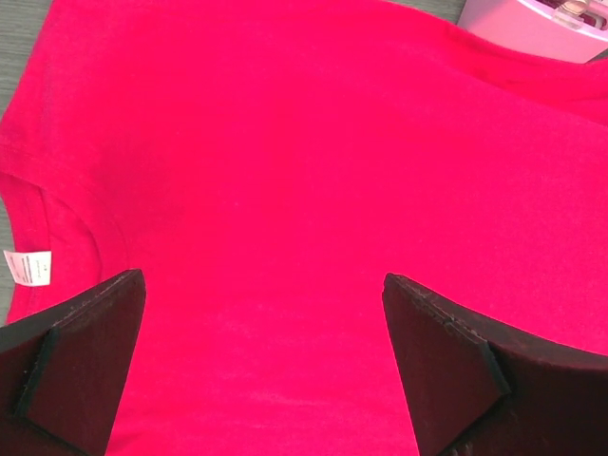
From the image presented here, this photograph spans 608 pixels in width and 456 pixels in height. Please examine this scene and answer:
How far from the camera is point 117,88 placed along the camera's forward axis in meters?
0.29

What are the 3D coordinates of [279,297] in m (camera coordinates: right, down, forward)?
(-0.020, 0.055, 0.324)

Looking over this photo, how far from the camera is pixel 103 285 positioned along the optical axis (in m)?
0.12

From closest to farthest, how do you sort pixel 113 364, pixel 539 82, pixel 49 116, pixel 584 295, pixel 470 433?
pixel 470 433
pixel 113 364
pixel 49 116
pixel 539 82
pixel 584 295

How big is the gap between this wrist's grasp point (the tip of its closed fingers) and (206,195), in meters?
0.18

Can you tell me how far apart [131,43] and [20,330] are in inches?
10.68

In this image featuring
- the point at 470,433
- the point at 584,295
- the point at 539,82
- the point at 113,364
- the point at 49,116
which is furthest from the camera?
the point at 584,295

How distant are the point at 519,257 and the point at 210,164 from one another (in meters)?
0.26

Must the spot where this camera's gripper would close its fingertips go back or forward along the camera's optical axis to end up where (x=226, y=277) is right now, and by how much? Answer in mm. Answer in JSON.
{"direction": "forward", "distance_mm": 169}

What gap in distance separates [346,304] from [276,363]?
7.3cm

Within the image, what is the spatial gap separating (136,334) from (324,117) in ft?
0.76

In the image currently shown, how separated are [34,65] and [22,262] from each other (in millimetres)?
146

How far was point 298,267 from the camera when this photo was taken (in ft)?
1.07

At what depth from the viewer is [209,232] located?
314 mm

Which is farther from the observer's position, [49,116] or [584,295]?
[584,295]

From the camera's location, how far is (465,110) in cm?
33.2

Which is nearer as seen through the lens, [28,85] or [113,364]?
[113,364]

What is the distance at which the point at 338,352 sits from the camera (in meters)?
0.33

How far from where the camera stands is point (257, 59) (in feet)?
1.02

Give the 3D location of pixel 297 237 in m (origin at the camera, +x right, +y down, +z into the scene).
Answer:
(-0.006, 0.008, 0.324)

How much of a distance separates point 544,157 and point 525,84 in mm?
60

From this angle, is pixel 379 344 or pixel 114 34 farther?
pixel 379 344

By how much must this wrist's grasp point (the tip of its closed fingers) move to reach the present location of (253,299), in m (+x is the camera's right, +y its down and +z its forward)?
(-0.025, 0.038, 0.173)

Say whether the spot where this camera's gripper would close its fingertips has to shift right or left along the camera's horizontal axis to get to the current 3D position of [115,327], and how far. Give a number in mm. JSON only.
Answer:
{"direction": "left", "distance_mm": 40}

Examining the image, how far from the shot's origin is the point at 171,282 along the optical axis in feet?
1.02

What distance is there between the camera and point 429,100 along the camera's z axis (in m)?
0.33

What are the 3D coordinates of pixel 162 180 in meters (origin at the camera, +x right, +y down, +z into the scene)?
(-0.108, -0.036, 0.306)
